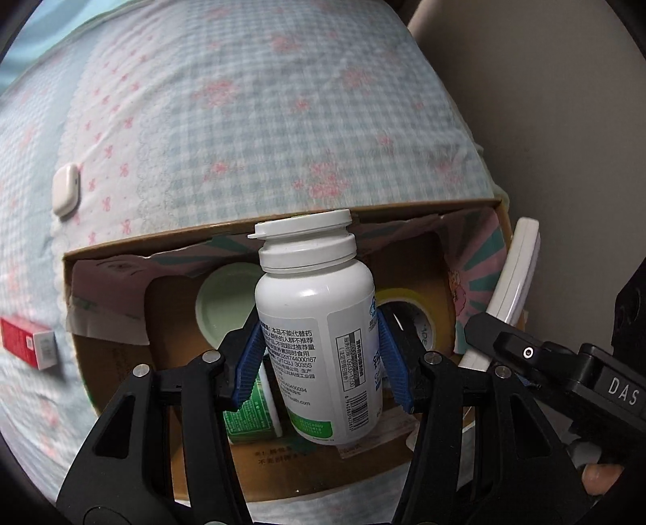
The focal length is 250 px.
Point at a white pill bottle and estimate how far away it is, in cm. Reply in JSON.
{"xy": [314, 322], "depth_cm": 7.8}
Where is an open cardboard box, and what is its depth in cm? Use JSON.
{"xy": [162, 242], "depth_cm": 10.9}
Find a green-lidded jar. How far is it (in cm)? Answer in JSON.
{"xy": [227, 307], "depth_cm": 15.8}
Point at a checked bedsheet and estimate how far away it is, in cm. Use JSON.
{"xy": [262, 120], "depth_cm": 22.5}
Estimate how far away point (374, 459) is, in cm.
12.0
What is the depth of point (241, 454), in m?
0.13
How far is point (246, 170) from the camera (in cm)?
21.6
